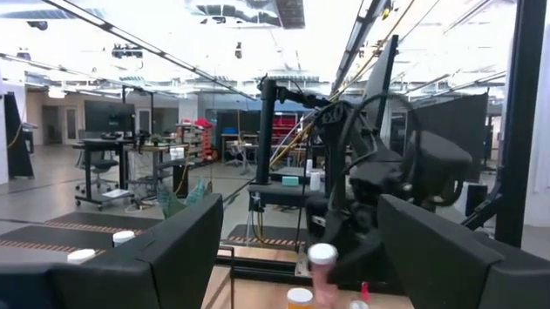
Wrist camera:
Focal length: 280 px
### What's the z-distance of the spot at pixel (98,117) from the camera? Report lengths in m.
roughly 3.492 m

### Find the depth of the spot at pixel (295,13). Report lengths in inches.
roughly 141.3 in

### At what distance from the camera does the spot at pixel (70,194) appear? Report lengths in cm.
roughly 424.3 cm

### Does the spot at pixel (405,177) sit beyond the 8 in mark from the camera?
yes

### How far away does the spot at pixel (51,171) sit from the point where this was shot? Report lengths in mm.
roughly 5103 mm

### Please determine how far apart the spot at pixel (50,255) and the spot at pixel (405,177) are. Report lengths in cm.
roughly 308.3 cm

